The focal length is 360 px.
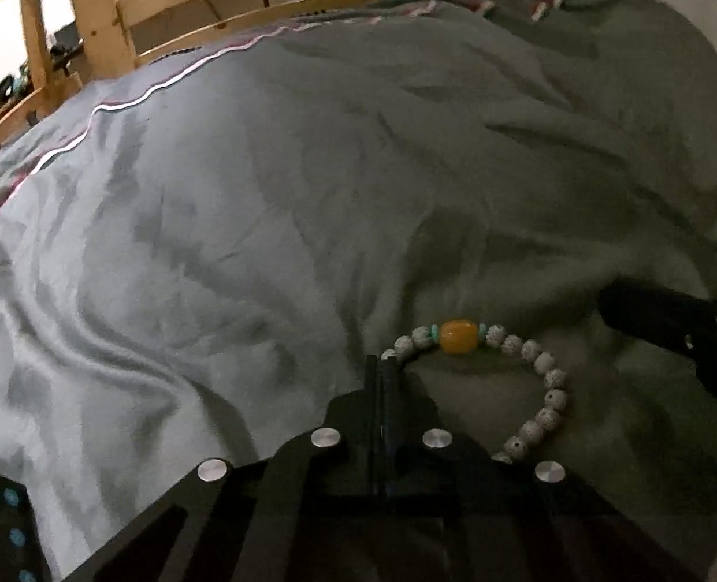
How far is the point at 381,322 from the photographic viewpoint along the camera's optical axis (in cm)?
13.0

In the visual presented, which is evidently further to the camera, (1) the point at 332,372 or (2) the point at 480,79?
(2) the point at 480,79

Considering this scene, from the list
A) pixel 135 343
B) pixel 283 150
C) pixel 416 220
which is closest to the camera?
pixel 135 343

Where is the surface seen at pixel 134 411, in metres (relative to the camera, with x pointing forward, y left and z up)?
(0.100, 0.077, -0.041)

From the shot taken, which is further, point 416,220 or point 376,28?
point 376,28

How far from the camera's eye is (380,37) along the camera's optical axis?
0.276m

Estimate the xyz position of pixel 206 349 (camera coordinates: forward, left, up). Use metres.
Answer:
(0.123, 0.057, -0.022)

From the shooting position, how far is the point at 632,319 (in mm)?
91

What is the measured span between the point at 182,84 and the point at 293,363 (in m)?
0.326

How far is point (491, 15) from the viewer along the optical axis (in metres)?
0.310

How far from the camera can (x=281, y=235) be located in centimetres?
15.2

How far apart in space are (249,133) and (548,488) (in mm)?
232

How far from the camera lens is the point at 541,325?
0.123 metres

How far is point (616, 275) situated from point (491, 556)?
0.139 metres

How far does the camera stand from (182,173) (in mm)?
190

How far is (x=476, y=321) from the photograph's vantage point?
126mm

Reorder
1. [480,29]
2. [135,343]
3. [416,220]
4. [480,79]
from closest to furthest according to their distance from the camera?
[135,343] → [416,220] → [480,79] → [480,29]

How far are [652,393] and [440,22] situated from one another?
1.173ft

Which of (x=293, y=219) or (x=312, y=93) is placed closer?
(x=293, y=219)

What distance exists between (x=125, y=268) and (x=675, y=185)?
0.302 m

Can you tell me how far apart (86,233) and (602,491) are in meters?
0.262

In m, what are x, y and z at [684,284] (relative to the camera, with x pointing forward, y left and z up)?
(0.122, -0.160, 0.002)

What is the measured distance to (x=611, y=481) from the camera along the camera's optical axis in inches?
3.37
